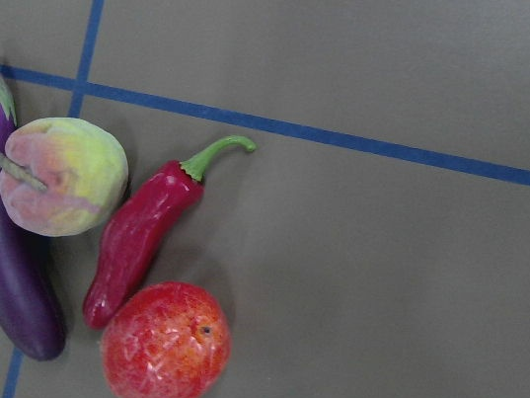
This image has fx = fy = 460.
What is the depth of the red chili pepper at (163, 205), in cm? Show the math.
True size ≈ 15.2 cm
Endpoints: (84, 299), (220, 139)
Size in pixels = √((220 - 84)² + (299 - 139)²) = 210 px
Distance = focal length · true size / size in pixels = 460 · 15.2 / 210 = 33.3 cm
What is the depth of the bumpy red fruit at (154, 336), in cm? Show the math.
True size ≈ 7.3 cm
Endpoints: (122, 307), (209, 387)
Size in pixels = √((209 - 122)² + (387 - 307)²) = 118 px
Distance = focal length · true size / size in pixels = 460 · 7.3 / 118 = 28.5 cm
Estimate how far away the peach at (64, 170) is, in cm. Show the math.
True size ≈ 7.8 cm
Endpoints: (64, 118), (64, 235)
Size in pixels = 235 - 118 = 117 px
Distance = focal length · true size / size in pixels = 460 · 7.8 / 117 = 30.7 cm
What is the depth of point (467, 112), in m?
0.31
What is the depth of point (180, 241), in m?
0.34
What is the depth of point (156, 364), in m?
0.26
